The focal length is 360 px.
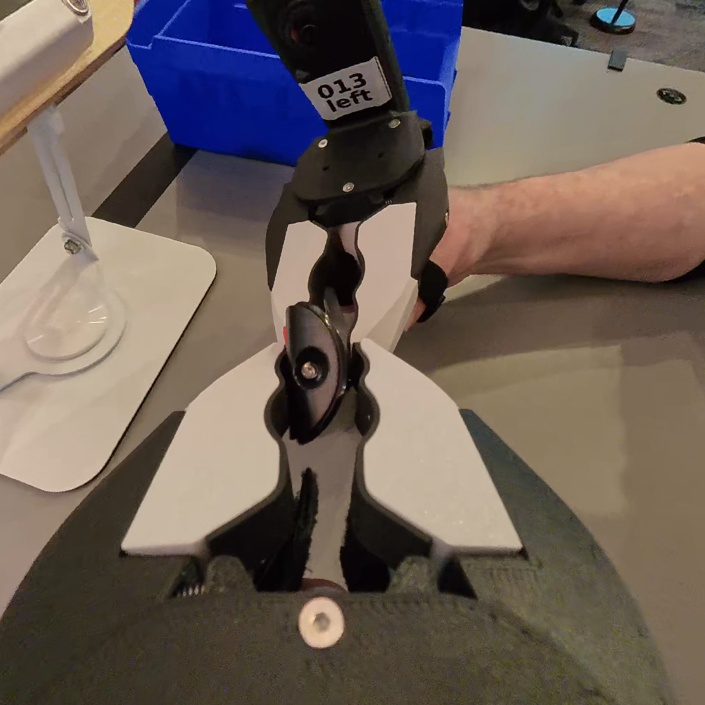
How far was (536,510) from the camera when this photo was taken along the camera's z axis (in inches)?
2.74

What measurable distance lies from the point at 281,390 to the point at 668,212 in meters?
0.337

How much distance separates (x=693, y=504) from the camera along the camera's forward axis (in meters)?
0.269

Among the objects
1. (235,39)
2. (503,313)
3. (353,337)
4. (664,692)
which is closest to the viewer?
(664,692)

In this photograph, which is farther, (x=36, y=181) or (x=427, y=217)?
(x=36, y=181)

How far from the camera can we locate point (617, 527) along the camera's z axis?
25.6 centimetres

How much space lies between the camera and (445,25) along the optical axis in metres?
0.435

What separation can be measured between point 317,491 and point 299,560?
4.4cm

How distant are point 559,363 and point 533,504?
0.278 metres

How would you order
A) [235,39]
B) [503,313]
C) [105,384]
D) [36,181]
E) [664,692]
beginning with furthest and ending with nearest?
[235,39], [36,181], [503,313], [105,384], [664,692]

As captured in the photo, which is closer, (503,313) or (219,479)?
(219,479)

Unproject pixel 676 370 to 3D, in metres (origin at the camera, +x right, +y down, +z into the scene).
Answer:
(0.261, 0.016, 0.322)

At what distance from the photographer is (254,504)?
0.216 feet

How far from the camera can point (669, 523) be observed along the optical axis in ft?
0.856

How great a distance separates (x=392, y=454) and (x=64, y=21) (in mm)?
239

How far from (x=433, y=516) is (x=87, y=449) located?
0.874 feet

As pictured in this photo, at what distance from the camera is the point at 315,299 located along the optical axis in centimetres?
17.7

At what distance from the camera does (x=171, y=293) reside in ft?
0.997

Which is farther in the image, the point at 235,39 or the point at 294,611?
the point at 235,39

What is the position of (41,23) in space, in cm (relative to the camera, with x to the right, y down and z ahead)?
(-13.9, -14.5, 15.8)

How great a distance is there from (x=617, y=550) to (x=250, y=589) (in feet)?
0.943

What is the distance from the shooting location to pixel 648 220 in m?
0.295

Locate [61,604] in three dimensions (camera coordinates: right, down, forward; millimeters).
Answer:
(-44, 38, 49)
